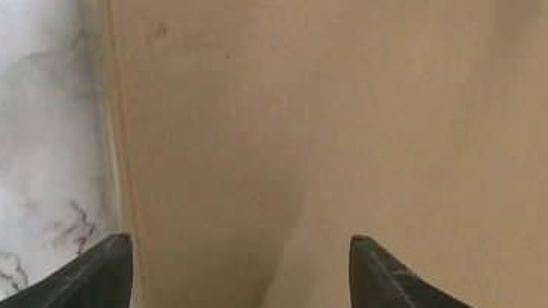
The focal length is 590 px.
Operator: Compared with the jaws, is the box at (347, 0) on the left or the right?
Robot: My answer: right.
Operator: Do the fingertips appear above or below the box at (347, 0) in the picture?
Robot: The fingertips appear below the box at (347, 0) in the picture.
